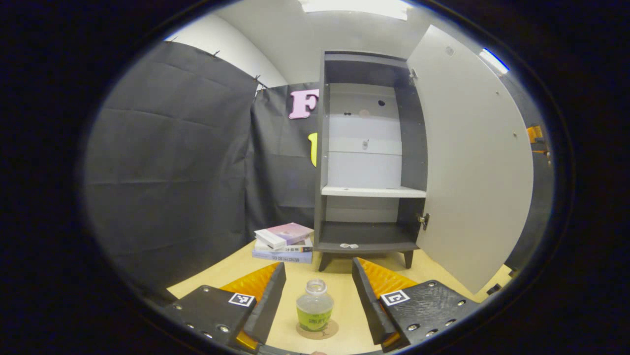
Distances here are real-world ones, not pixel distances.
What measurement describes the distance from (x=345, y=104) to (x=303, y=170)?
582 millimetres

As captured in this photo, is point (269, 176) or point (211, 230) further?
point (269, 176)

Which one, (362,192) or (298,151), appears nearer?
(362,192)

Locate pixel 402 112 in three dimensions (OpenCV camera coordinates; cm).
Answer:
(44.2, -37.2, 62.8)

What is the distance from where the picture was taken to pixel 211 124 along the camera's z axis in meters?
0.82

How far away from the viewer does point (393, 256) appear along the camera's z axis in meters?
0.55

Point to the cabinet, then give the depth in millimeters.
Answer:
(367, 163), 723 millimeters

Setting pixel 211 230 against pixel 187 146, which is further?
pixel 211 230

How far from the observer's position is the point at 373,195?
42.6 cm

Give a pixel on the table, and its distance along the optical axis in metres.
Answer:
(340, 288), 0.385 metres

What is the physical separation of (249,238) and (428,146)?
1.31 m

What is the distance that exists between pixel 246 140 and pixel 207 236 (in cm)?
85.6

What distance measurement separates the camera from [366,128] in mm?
716

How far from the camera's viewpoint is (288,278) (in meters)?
0.44

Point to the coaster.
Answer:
(330, 330)

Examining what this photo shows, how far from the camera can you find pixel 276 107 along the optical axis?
122.0 cm

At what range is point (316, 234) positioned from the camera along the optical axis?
47.0cm

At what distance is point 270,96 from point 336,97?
2.656 ft

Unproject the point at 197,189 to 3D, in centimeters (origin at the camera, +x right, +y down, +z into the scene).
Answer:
(-68.5, 7.1, 74.1)

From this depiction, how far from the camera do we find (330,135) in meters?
0.74
